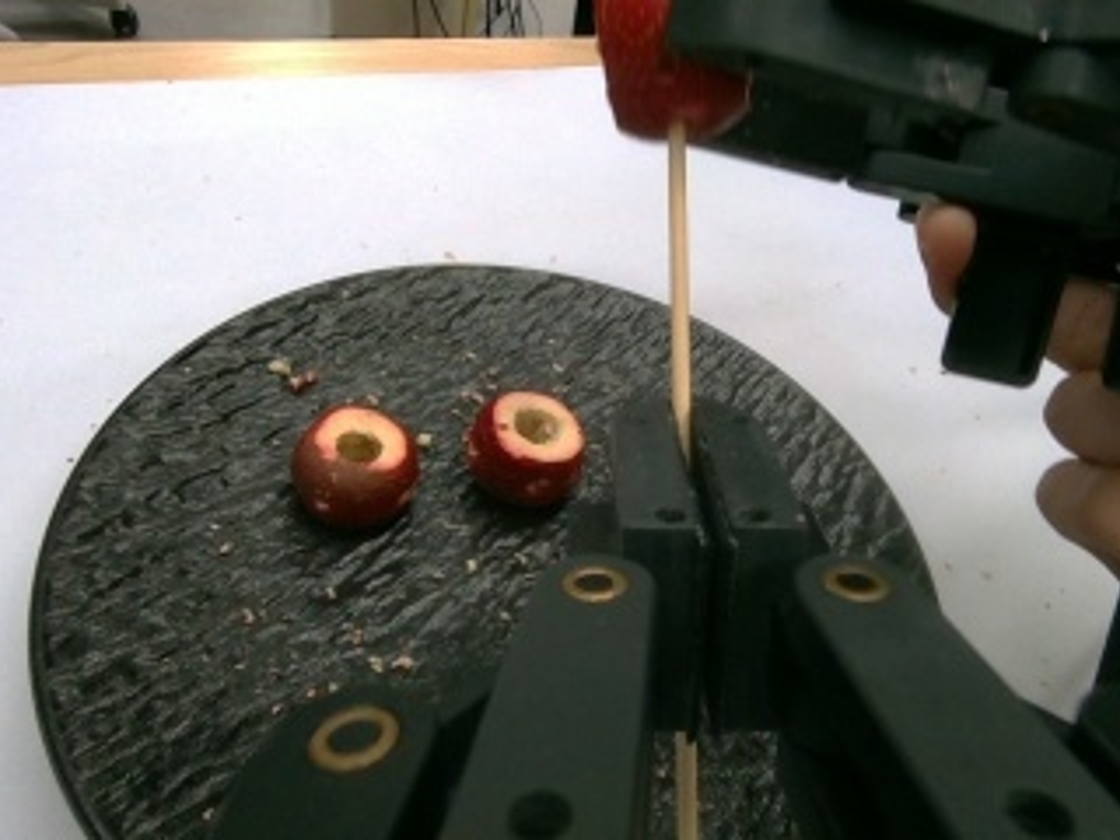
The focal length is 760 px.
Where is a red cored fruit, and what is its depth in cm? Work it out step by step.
Position in the image: (358, 470)
Edges: (292, 467), (418, 467)
Size in the image = 418 - 292 = 126 px
Real size ≈ 2.9 cm
Distance = focal length · real size / size in the image = 760 · 2.9 / 126 = 17.5 cm
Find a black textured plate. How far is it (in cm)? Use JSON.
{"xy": [218, 607], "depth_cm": 15.9}
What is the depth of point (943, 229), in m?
0.138
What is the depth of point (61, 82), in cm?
33.1
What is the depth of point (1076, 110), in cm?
8.7
